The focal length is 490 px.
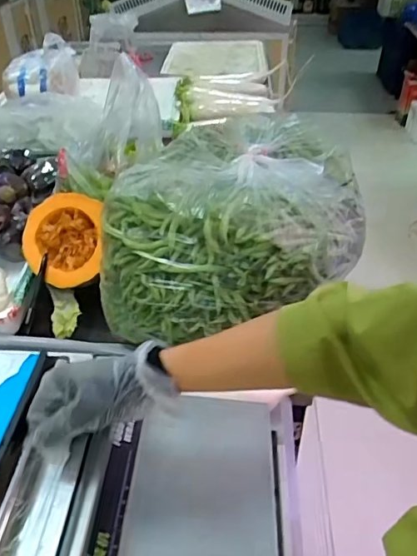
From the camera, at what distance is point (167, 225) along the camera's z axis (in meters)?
0.681

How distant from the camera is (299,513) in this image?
85.0 centimetres

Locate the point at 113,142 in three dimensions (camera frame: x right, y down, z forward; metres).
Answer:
(-0.183, -0.261, 0.939)

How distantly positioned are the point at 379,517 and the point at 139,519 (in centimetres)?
54.7

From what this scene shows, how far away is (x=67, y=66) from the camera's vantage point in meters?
1.570

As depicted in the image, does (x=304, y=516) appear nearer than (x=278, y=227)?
No

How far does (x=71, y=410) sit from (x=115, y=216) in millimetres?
380

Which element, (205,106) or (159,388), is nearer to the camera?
(159,388)

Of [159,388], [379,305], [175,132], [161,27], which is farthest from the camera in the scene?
[161,27]

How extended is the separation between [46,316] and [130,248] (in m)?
0.233

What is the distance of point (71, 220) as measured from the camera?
34.57 inches

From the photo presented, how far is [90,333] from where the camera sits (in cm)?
82.3

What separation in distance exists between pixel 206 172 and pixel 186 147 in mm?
126

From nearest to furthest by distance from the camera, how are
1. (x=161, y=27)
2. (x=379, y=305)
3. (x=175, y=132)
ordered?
(x=379, y=305), (x=175, y=132), (x=161, y=27)

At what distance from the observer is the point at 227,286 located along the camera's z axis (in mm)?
662

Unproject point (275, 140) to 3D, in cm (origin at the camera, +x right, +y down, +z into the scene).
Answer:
(11.0, -22.5, 79.5)

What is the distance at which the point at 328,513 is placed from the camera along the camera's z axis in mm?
855

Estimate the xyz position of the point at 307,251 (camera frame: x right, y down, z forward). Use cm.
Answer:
(13.1, -3.5, 64.3)

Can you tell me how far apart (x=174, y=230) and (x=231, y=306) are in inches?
5.17

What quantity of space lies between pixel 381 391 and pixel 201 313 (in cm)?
33.1

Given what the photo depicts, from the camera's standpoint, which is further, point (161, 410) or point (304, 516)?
point (304, 516)

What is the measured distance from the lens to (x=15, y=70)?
1.499m

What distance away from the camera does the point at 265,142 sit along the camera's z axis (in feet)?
2.585
